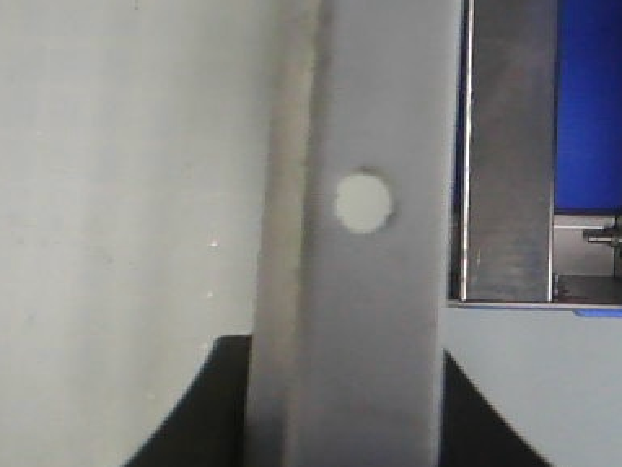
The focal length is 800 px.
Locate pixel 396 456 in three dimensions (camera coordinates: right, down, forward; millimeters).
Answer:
(8, 20, 76)

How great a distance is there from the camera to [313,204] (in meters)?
0.078

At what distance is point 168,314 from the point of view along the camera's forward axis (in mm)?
295

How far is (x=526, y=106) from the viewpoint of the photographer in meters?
0.310

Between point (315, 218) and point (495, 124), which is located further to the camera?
point (495, 124)

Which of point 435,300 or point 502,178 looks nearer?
point 435,300

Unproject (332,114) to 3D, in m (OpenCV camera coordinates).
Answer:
(0.002, -0.011, 0.077)

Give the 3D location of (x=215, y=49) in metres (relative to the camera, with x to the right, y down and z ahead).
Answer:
(-0.035, -0.067, 0.292)

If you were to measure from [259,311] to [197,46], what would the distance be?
0.684 ft

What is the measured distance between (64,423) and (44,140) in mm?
102

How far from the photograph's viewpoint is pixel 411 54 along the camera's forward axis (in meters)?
0.077

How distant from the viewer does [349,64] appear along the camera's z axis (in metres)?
0.077

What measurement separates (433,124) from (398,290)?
0.016 metres

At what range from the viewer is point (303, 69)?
3.13 inches

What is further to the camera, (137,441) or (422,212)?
(137,441)

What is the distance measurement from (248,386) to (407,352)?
0.097ft

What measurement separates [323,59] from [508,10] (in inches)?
9.88

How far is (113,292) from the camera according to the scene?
29.6cm

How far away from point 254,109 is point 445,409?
0.211 m

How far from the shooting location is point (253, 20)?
0.291m

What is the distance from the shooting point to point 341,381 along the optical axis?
0.077m
